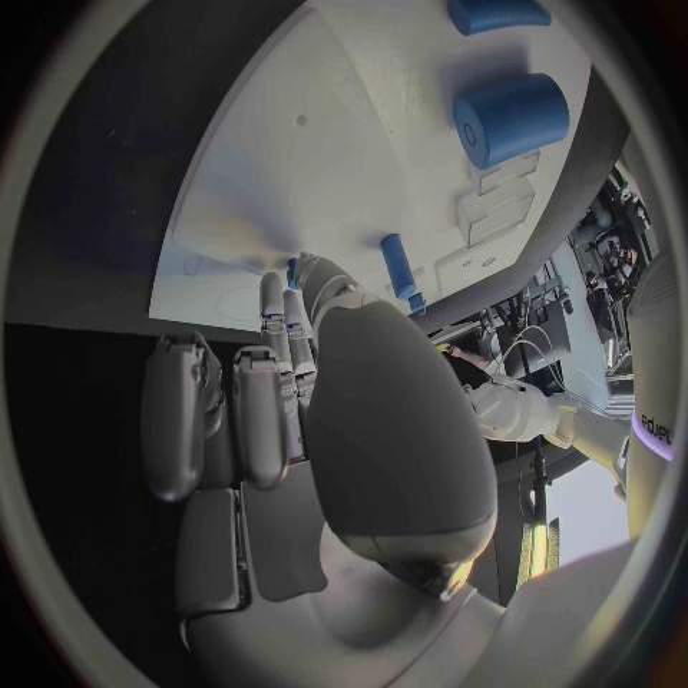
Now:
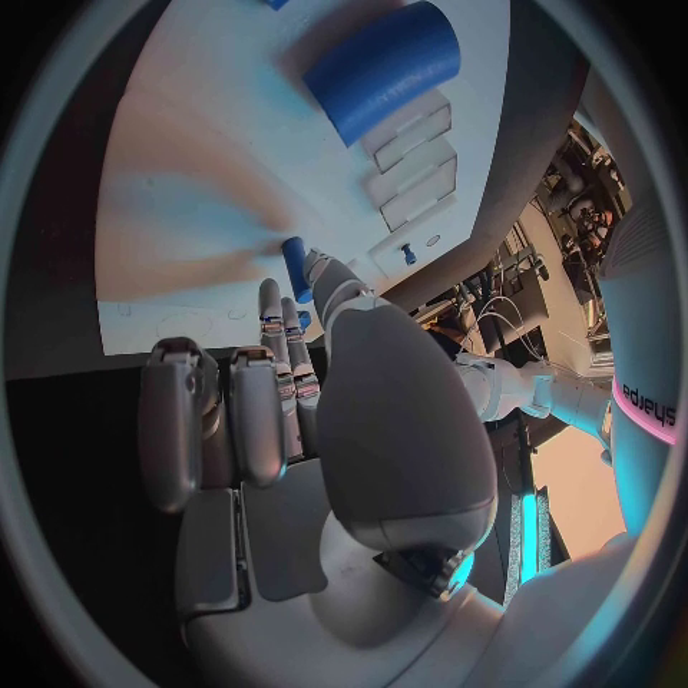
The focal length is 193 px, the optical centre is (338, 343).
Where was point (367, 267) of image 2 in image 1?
[429, 277]
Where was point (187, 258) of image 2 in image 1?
[283, 226]
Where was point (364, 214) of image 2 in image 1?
[447, 227]
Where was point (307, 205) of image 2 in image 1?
[410, 207]
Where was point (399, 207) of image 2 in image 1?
[482, 227]
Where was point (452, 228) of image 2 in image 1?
[505, 253]
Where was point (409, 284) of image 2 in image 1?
[452, 300]
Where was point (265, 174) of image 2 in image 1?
[391, 165]
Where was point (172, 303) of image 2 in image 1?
[246, 273]
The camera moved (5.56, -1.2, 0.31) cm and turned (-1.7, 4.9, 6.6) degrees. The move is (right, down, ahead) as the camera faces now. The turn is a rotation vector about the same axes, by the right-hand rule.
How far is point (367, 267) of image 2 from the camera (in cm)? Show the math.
In image 1: (429, 277)
Lens distortion: too large to triangulate
Estimated depth ≈ 23.8 cm
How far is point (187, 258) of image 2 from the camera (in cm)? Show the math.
In image 1: (283, 226)
Lens distortion: too large to triangulate
Estimated depth ≈ 10.9 cm
